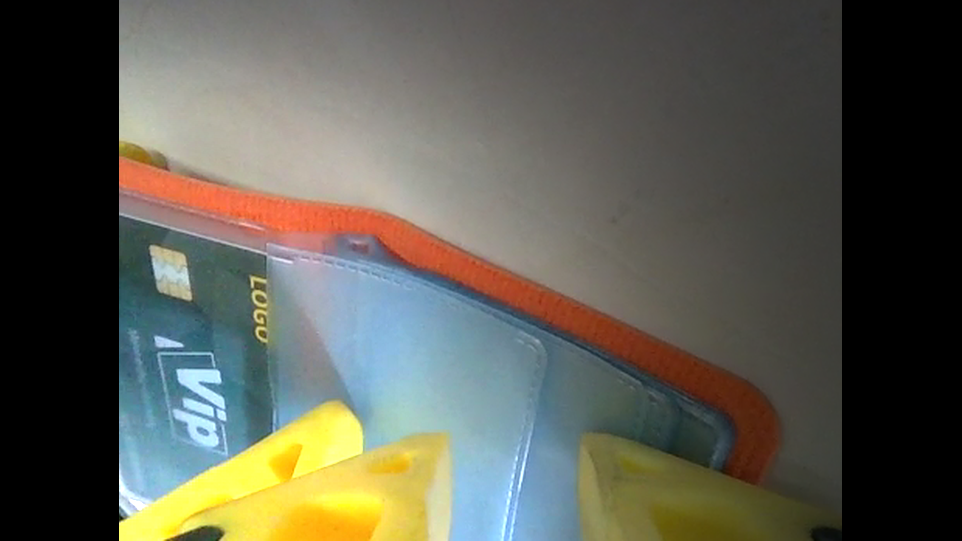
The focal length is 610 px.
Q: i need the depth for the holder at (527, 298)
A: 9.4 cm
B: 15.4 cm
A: A: 9.4 cm
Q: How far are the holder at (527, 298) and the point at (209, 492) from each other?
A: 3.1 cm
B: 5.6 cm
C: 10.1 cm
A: B: 5.6 cm
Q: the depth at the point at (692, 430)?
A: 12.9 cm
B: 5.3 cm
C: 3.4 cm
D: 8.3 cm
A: D: 8.3 cm
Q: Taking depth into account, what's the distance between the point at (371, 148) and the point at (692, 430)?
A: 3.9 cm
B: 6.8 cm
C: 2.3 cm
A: B: 6.8 cm
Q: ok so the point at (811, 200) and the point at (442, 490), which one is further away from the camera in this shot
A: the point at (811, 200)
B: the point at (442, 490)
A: B: the point at (442, 490)
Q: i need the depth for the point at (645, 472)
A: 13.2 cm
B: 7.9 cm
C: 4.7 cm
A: B: 7.9 cm
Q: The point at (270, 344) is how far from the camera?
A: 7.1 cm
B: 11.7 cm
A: B: 11.7 cm
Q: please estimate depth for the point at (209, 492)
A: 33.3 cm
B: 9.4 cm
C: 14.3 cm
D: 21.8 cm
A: B: 9.4 cm
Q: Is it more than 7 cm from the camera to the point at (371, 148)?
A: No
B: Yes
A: B: Yes
